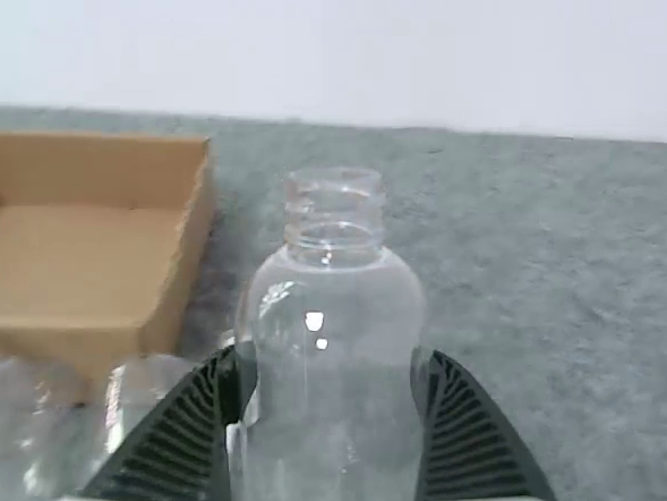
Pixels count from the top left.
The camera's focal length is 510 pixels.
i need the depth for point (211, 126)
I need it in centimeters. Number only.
46.8
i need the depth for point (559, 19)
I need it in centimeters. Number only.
40.0
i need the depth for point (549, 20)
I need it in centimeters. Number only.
40.1
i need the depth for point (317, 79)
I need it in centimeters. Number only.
45.7
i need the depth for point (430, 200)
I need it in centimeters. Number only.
38.0
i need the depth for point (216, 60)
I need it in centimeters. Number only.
46.5
